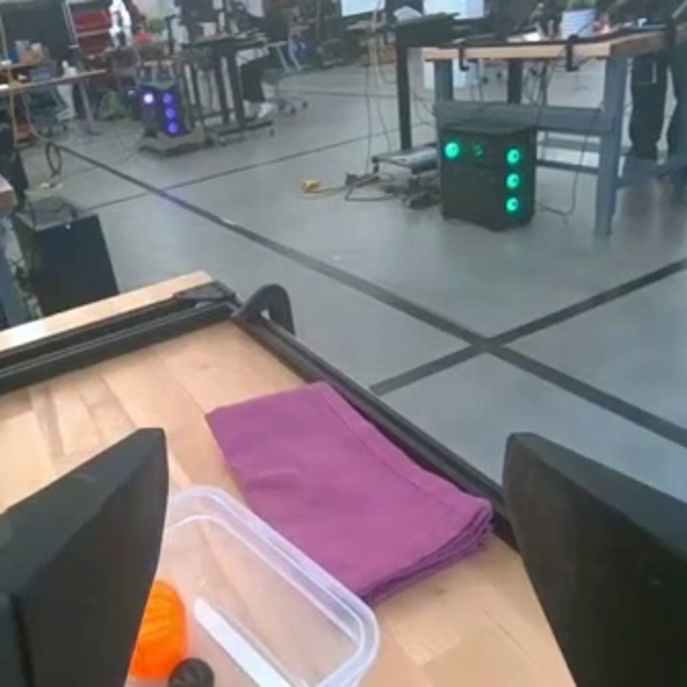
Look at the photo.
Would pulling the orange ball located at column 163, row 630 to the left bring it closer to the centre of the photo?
no
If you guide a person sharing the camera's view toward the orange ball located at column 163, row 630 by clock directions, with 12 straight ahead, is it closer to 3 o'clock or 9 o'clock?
9 o'clock
